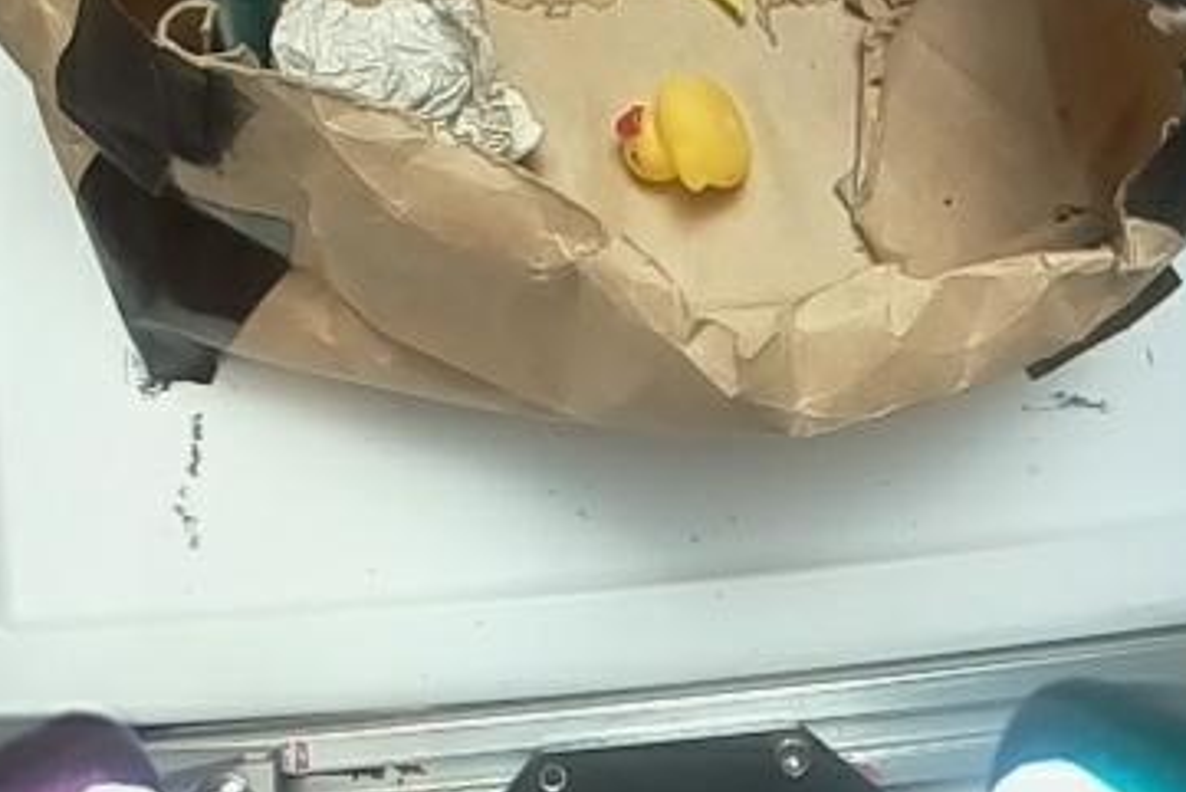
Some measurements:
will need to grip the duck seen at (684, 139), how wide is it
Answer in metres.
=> 0.033 metres
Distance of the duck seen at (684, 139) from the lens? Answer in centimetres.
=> 27.1 centimetres
